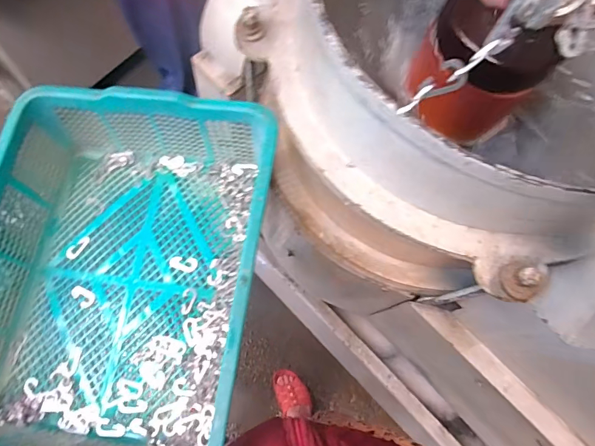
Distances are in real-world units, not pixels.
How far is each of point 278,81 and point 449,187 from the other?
236 millimetres

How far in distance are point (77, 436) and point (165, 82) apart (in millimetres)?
938

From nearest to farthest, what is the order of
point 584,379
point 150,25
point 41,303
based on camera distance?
point 584,379
point 41,303
point 150,25

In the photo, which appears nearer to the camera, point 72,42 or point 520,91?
point 520,91

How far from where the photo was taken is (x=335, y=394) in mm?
1340

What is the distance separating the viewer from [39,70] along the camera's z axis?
1.198 metres

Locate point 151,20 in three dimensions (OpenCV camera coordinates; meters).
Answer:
(-0.320, -0.437, 0.916)

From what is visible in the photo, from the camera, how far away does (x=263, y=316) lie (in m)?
1.354

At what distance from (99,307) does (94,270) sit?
60 millimetres

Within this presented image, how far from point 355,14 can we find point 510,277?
402 millimetres

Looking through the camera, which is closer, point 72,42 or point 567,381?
point 567,381

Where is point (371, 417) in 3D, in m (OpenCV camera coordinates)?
(0.237, 0.630, 1.321)

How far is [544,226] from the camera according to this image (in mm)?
459

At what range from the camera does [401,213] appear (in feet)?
1.547

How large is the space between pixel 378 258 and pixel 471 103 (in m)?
0.242

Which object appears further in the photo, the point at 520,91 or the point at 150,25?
the point at 150,25

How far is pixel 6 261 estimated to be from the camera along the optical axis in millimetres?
548

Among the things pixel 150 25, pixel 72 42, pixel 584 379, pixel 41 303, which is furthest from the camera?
pixel 72 42

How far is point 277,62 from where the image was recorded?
52.1 cm

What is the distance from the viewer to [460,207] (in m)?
0.449

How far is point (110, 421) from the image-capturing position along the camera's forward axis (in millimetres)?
516

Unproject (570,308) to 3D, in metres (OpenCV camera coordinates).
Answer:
(0.312, 0.100, 0.499)

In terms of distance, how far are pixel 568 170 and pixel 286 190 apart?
37.2 centimetres
